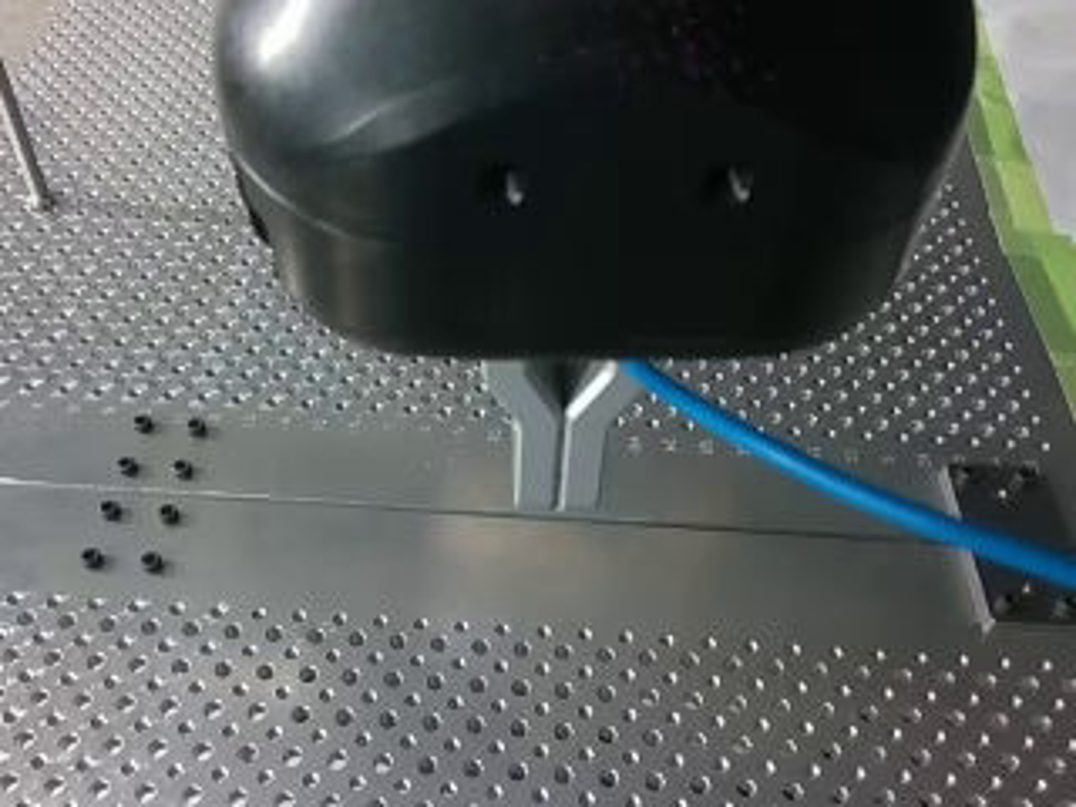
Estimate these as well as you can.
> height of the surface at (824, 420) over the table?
0.000 meters
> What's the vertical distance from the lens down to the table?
0.440 meters
